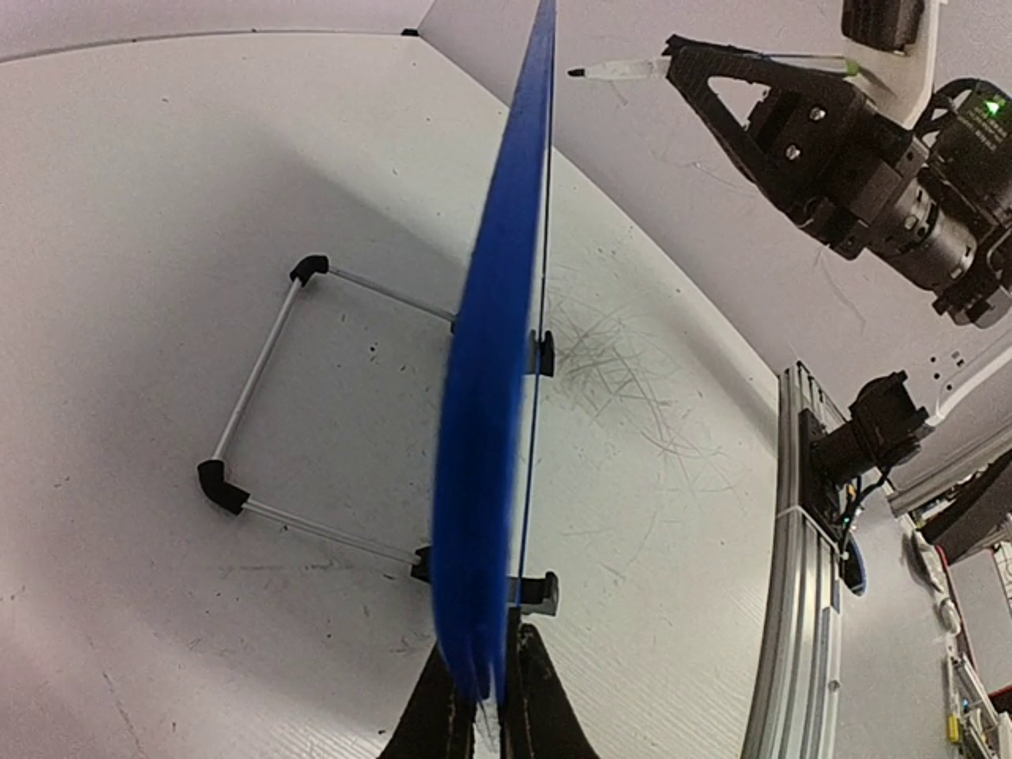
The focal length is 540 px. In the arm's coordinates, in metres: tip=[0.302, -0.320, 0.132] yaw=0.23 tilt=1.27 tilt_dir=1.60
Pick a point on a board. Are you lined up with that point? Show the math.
Board: pixel (498, 364)
Going straight down, the gripper lands at: (314, 701)
Gap right in the image ≈ -0.036 m, ignoring height (the point only appears right of the landing spot because of the viewpoint)
Gap up in the image ≈ 0.006 m
Image right, in the arm's axes = (cos(yaw), sin(yaw)) = (cos(0.23), sin(0.23)) = (0.974, 0.228)
Image up, in the arm's axes = (-sin(yaw), cos(yaw)) = (-0.228, 0.974)
Move = gap right × image right + gap up × image up = -0.036 × (0.974, 0.228) + 0.006 × (-0.228, 0.974) = (-0.036, -0.002) m
Goal = tip + move = (0.302, -0.320) + (-0.036, -0.002) = (0.266, -0.322) m
Distance to move = √((-0.036)² + (-0.002)²) = 0.036 m
Lined up (within 0.02 m)? 0.036 ≥ 0.02, so no
